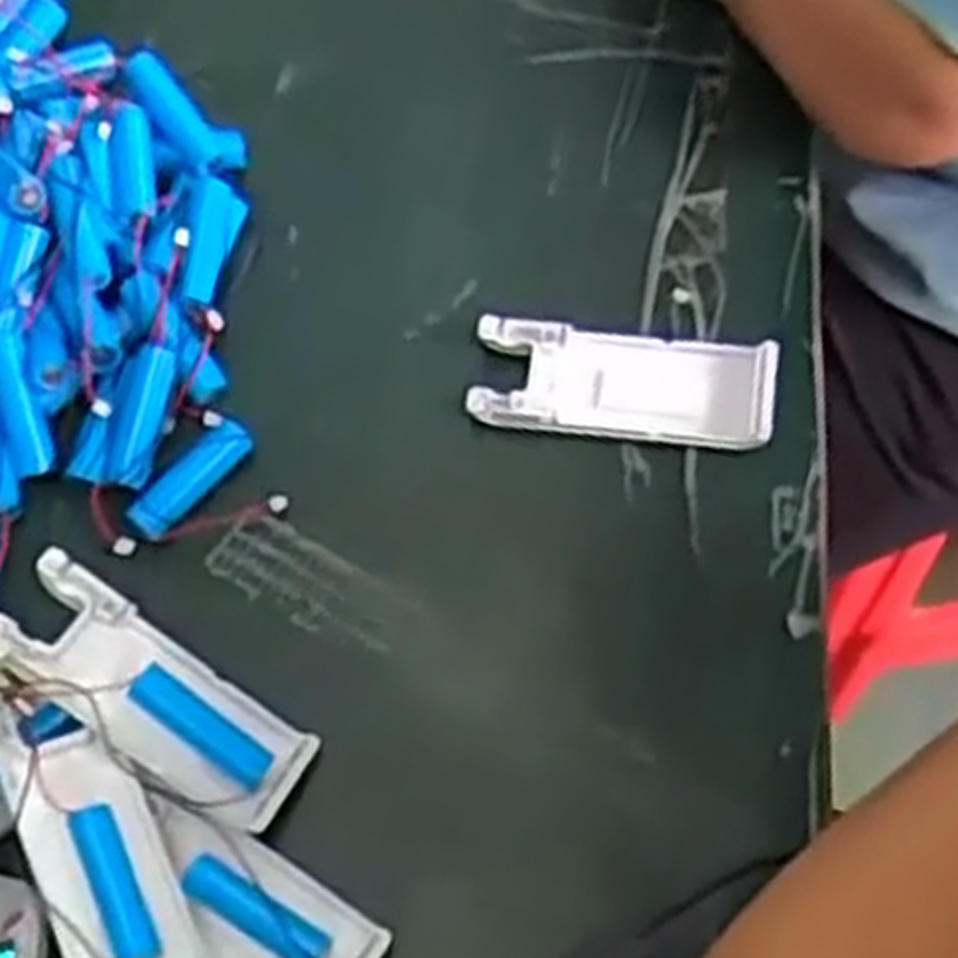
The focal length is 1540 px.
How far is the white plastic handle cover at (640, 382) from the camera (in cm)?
53.8
